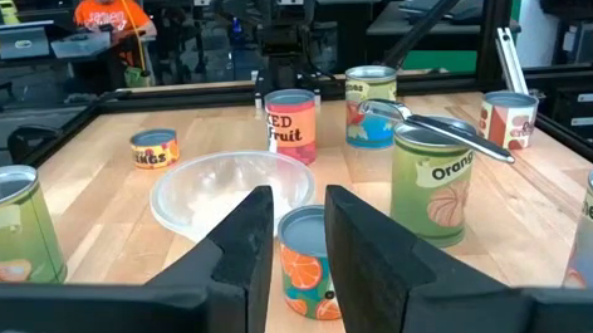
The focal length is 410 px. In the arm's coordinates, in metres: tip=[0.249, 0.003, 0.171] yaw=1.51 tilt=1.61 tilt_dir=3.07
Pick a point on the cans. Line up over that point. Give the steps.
Cans: at (440, 181)
Going straight down, the gripper lands: below the picture
Error right in the picture ≈ 0.134 m
Error up in the picture ≈ 0.207 m
Picture right, in the arm's axes = (cos(yaw), sin(yaw)) = (cos(1.51), sin(1.51)) = (0.061, 0.998)
Picture up, in the arm's axes = (-sin(yaw), cos(yaw)) = (-0.998, 0.061)
Move = error right × picture right + error up × picture up = 0.134 × (0.061, 0.998) + 0.207 × (-0.998, 0.061) = (-0.198, 0.146) m
Goal = tip + move = (0.249, 0.003) + (-0.198, 0.146) = (0.051, 0.149) m
Distance to move = √((-0.198)² + 0.146²) = 0.246 m
Lined up before moving (within 0.02 m)? 0.246 ≥ 0.02, so no
